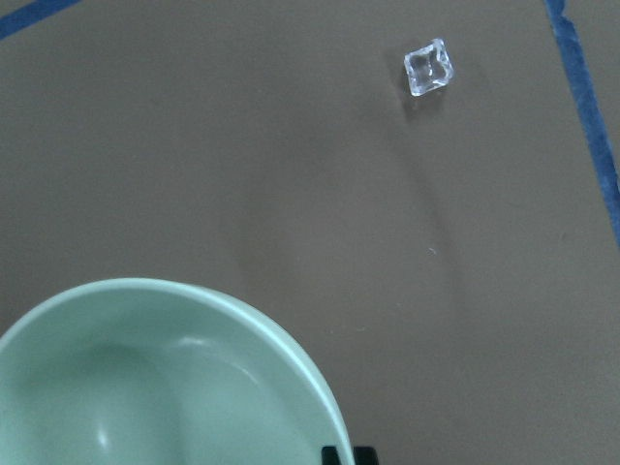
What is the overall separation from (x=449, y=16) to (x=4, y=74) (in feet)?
0.769

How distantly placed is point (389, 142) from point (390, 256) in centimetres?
5.8

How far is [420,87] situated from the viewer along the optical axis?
0.719 ft

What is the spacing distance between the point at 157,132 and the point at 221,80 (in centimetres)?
4.4

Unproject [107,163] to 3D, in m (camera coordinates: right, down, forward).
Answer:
(-0.110, -0.037, 0.241)

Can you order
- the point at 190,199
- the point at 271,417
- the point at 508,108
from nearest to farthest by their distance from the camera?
the point at 271,417
the point at 508,108
the point at 190,199

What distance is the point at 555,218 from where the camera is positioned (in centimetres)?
22.4

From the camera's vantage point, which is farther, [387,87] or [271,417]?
[387,87]

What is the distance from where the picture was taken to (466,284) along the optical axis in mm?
232

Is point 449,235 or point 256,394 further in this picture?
point 449,235

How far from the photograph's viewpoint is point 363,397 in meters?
0.244

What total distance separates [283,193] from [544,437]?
0.624 feet

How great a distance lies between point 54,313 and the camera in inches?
6.88

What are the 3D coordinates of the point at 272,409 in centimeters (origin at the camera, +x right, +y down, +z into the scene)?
(-1.6, 7.6, 19.2)

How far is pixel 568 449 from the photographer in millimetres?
237

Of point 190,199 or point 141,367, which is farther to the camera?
point 190,199

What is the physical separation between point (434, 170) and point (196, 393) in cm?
15.6

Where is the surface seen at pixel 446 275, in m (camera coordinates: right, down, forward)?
(0.070, 0.023, 0.233)

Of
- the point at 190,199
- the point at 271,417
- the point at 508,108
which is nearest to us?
the point at 271,417

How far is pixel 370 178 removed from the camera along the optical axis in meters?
0.230

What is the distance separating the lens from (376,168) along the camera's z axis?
229 millimetres

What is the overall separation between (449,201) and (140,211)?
0.163 m

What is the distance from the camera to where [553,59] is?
21.4 cm
